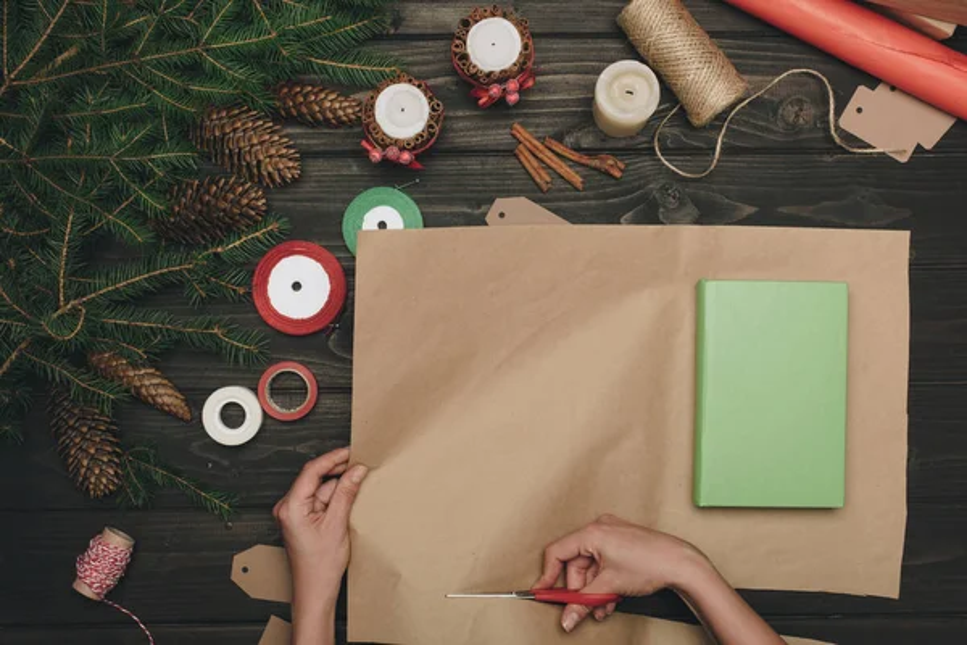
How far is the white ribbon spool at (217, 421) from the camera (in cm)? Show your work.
Endpoints: (200, 416), (263, 416)
Physical span ≈ 8.6 cm
Span in pixels = 263 − 200 = 63 px
Focal length ≈ 710 px
Depth = focal length × physical span ÷ span in pixels = 710 × 8.6 ÷ 63 = 96.9 cm
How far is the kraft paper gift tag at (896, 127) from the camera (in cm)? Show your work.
Endpoints: (849, 100), (936, 144)
Physical span ≈ 13.5 cm
Span in pixels = √((936 − 849)² + (144 − 100)²) = 97 px
Depth = focal length × physical span ÷ span in pixels = 710 × 13.5 ÷ 97 = 98.8 cm
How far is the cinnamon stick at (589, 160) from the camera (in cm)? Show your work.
Endpoints: (544, 140), (623, 171)
Physical span ≈ 11.7 cm
Span in pixels = √((623 − 544)² + (171 − 140)²) = 85 px
Depth = focal length × physical span ÷ span in pixels = 710 × 11.7 ÷ 85 = 97.7 cm
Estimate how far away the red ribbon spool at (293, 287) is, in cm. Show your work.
Endpoints: (299, 240), (299, 336)
Physical span ≈ 13.2 cm
Span in pixels = 336 − 240 = 96 px
Depth = focal length × physical span ÷ span in pixels = 710 × 13.2 ÷ 96 = 97.6 cm
